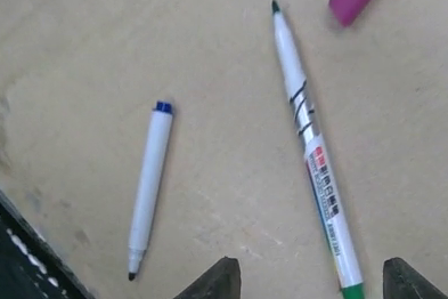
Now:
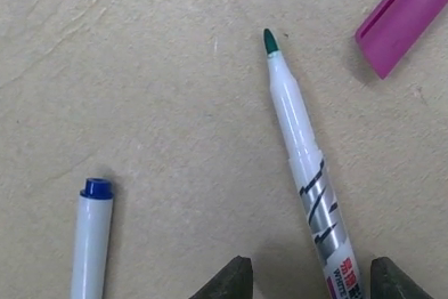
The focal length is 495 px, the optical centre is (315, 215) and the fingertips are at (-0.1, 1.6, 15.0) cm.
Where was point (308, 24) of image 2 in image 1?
out of view
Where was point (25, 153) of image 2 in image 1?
[122, 90]
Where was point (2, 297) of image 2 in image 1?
[96, 189]
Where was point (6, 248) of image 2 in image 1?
[102, 154]
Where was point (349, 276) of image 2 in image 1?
[320, 159]
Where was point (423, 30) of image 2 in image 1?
out of view
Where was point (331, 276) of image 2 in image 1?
[307, 159]
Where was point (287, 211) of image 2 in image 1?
[284, 121]
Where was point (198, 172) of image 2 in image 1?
[228, 98]
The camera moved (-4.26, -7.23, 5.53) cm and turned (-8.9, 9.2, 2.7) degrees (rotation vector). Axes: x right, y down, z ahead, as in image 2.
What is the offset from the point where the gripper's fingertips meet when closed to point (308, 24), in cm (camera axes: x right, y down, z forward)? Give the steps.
Match in image 1: out of view, so can't triangulate
Depth by eye ~ 14.1 cm
Right of the camera = (x - centre x) * depth / focal length = (308 - 315) * 14.1 / 495 = -0.2 cm
Down from the camera = (y - centre y) * depth / focal length = (24 - 215) * 14.1 / 495 = -5.4 cm
Offset = (right, down, depth) - fingertips = (-0.2, -5.4, 14.1) - (-0.1, 1.6, 15.0) = (-0.1, -7.0, -0.9) cm
Would closing now pinch that exact spot? no
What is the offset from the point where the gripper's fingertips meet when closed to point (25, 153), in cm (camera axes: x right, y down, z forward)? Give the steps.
Match in image 1: (122, 90)
Lens distortion: small
Without the rotation = (122, 90) rotated by (8.9, -9.2, -2.7) degrees = (0, 2)
Parallax in y = 2 - 153 = -151 px
Pixels from centre = 2 - 215 = -213 px
Depth = (focal length * move down - pixels from centre * move ahead) / parallax = (495 * (-7.23) - (-213) * 5.53) / (-151) = (-3578.85 - (-1177.89)) / (-151) = -2400.96 / (-151) = 15.9 cm
Right of the camera = (x - centre x) * depth / focal length = (25 - 315) * 15.9 / 495 = -9.3 cm
Down from the camera = (y - centre y) * depth / focal length = (153 - 215) * 15.9 / 495 = -2.0 cm
Offset = (right, down, depth) - fingertips = (-9.3, -2.0, 15.9) - (-0.1, 1.6, 15.0) = (-9.2, -3.6, 0.9) cm
Would closing now pinch that exact spot? no
